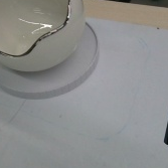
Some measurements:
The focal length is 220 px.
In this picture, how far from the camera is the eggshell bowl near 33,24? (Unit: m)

0.324 m

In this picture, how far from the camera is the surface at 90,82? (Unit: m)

0.303 m

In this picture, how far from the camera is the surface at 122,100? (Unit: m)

0.285 m

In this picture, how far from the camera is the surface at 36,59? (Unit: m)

0.247 m

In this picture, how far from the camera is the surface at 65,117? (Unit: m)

0.270 m

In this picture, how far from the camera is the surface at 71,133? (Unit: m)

0.257 m

